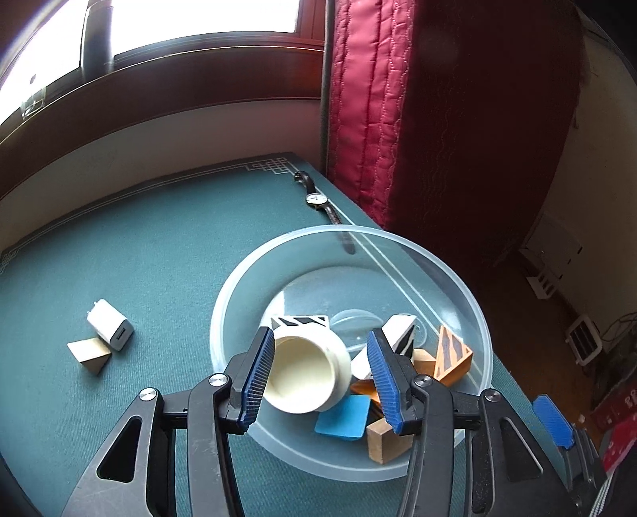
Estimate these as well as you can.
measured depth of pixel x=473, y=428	6 cm
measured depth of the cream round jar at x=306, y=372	14 cm
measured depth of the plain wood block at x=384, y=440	11 cm
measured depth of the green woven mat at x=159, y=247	25 cm
